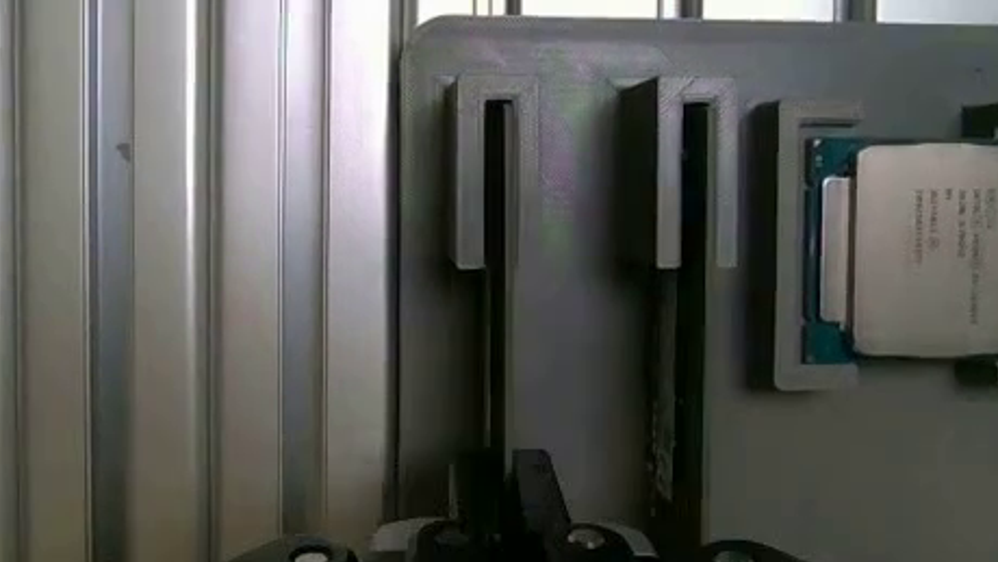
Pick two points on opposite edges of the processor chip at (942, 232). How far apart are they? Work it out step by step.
Real span ≈ 4.2 cm
Edges: (942, 144), (942, 356)
Apparent span = 356 - 144 = 212 px
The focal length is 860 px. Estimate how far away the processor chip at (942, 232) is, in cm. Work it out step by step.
Depth = focal length × real span / apparent span = 860 × 4.2 / 212 = 17.0 cm
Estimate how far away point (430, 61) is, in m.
0.175
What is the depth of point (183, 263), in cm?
18.1
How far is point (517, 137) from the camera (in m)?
0.153
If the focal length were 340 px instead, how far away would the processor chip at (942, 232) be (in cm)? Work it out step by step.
Depth = focal length × real span / apparent span = 340 × 4.2 / 212 = 6.7 cm
